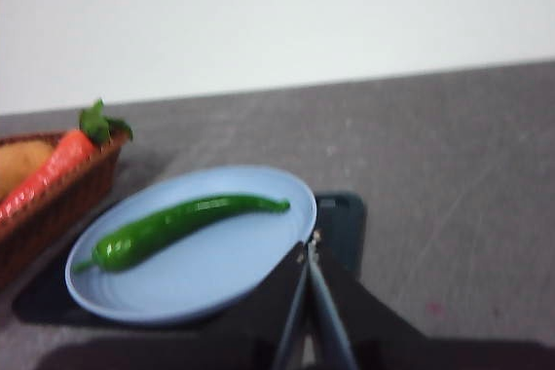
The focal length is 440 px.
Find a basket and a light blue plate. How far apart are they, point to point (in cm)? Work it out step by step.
Basket: at (18, 240), depth ~ 37.2 cm
Light blue plate: at (206, 271), depth ~ 34.5 cm
Difference in the image plane ~ 16.6 cm
Depth difference = 37.2 - 34.5 = 2.7 cm
Distance = sqrt(difference in the image plane**2 + depth difference**2) = sqrt(16.6**2 + 2.7**2) = 16.8 cm
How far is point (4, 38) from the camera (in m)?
0.817
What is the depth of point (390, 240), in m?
0.353
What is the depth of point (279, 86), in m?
0.792
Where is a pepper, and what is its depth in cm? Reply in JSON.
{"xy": [124, 247], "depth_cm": 35.1}
